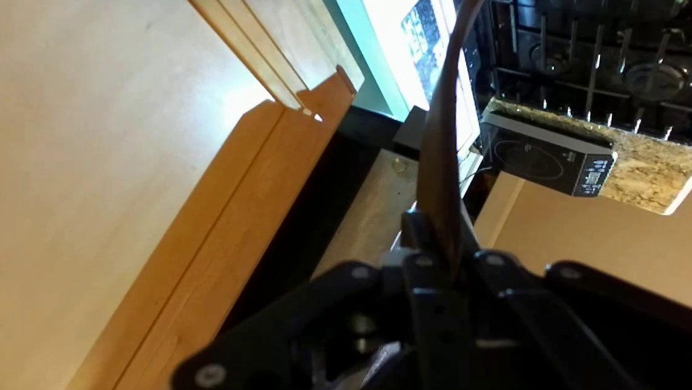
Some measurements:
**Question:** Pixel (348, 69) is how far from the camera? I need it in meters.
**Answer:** 0.355

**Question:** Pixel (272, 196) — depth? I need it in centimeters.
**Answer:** 32.6

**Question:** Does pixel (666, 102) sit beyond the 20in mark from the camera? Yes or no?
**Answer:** yes

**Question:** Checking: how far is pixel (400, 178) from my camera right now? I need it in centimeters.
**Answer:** 36.4

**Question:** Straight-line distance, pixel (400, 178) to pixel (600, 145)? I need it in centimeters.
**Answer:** 96.7

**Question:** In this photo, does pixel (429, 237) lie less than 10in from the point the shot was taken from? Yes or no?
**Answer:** yes

